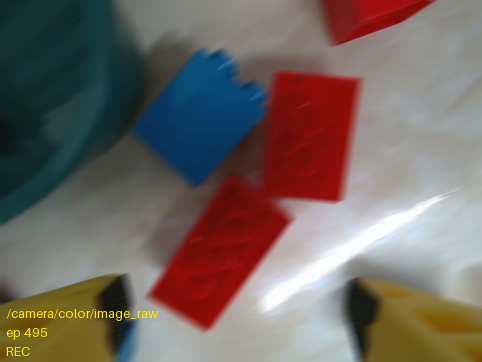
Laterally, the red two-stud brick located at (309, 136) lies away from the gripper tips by 28mm right.
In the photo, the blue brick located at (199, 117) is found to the left of the gripper.
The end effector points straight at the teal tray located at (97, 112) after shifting 35mm left and 56mm up.
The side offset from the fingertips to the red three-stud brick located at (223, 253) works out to 7mm left.
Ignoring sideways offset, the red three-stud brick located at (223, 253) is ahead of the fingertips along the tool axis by 32mm.
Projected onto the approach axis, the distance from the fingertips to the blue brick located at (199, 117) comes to 35mm.
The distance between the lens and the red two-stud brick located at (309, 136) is 115mm.
